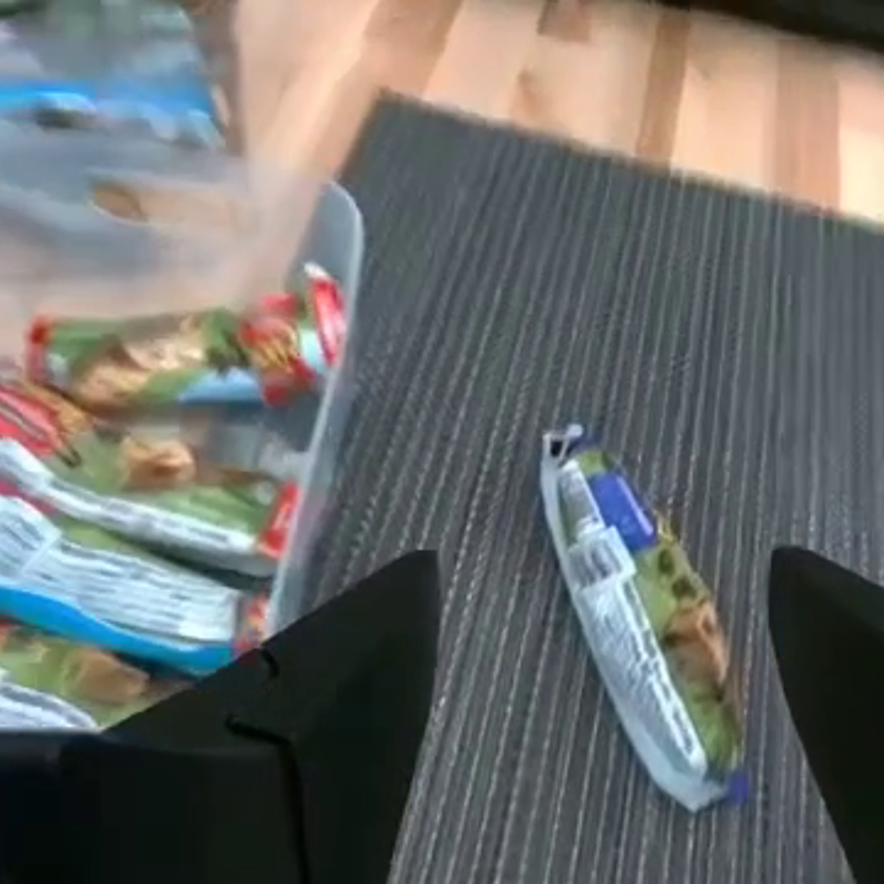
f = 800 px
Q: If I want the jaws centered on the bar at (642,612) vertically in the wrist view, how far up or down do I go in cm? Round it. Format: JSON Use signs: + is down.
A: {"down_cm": 9}
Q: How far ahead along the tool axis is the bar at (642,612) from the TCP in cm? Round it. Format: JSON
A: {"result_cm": 14}
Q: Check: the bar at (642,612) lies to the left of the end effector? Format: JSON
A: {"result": false}
